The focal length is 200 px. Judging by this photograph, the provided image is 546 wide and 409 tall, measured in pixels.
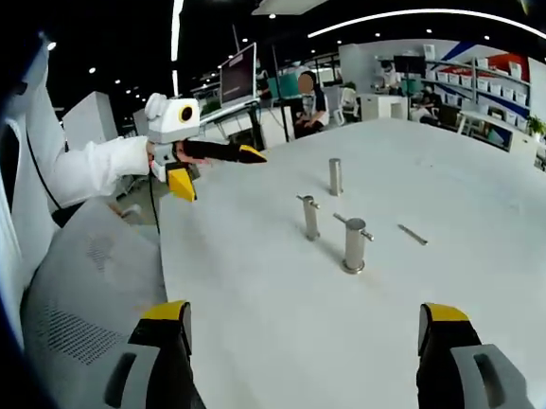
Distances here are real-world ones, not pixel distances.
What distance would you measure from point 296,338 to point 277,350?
0.071ft

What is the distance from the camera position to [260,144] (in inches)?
39.43

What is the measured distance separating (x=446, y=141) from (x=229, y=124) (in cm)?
185.4

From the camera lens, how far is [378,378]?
99mm

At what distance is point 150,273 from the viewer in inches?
10.70

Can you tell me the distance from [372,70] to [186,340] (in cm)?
611.7

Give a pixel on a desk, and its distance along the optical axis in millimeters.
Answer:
[292, 185], 413 millimeters

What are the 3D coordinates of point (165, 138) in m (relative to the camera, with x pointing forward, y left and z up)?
(0.244, 0.155, 0.094)

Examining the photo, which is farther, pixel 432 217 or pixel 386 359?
pixel 432 217

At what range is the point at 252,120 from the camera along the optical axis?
92.4 cm

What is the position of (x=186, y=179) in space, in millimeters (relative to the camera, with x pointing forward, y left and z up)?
(210, 97, 29)

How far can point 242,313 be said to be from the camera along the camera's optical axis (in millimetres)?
190

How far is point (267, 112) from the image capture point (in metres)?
2.041

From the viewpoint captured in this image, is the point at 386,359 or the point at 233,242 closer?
the point at 386,359

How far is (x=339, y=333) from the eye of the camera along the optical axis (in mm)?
148

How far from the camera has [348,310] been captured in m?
0.166

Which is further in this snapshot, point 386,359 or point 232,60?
point 232,60

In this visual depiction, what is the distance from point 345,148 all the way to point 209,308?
546mm
